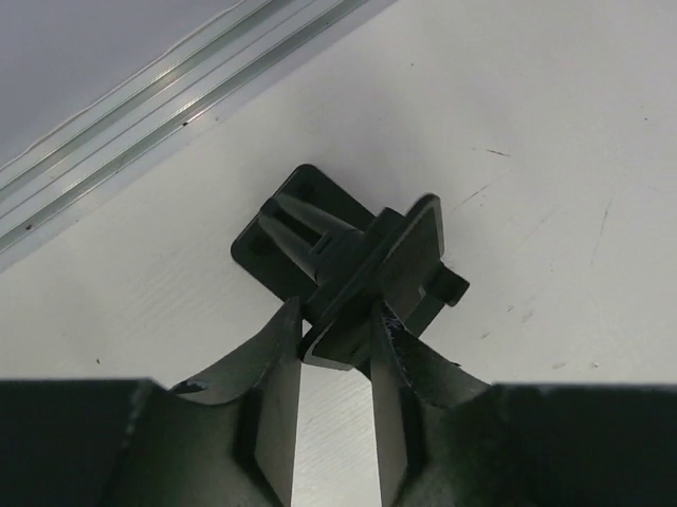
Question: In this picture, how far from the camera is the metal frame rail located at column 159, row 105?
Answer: approximately 26.1 cm

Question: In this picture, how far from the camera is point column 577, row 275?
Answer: approximately 24.2 cm

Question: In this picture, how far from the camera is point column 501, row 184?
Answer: approximately 24.0 cm

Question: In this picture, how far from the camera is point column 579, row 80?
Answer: approximately 23.7 cm

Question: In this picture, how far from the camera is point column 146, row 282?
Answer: approximately 24.5 cm

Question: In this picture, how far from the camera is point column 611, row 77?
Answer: approximately 23.7 cm

